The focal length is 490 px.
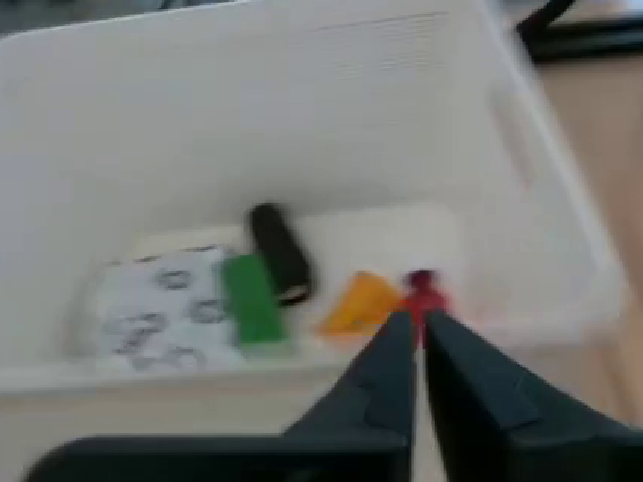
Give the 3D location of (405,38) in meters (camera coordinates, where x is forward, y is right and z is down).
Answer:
(0.327, 0.057, -0.137)

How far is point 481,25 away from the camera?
0.941 feet

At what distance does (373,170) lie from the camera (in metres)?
0.397

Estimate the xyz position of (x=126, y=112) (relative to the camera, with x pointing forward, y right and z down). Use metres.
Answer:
(0.377, -0.144, -0.095)

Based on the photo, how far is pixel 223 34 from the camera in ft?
1.103

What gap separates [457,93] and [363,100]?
0.224ft

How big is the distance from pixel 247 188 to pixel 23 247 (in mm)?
161

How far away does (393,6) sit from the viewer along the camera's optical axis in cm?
31.3

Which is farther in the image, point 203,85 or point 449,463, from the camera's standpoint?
point 203,85

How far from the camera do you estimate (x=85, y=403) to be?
16.8 cm

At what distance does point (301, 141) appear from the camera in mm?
386

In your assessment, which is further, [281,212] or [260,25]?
[281,212]

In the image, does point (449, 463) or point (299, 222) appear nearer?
point (449, 463)

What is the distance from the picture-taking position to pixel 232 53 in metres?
0.345

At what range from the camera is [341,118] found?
37.1cm

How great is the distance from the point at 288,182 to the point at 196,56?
116 millimetres

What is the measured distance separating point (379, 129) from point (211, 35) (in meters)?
0.135

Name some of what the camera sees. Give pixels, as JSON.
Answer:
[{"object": "basket", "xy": [545, 188]}]
